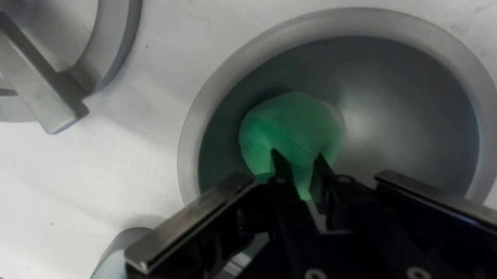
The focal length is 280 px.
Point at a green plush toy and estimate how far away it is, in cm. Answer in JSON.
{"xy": [293, 124], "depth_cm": 14.4}
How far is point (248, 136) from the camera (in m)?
0.153
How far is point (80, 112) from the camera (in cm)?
12.1
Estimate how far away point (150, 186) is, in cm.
16.2
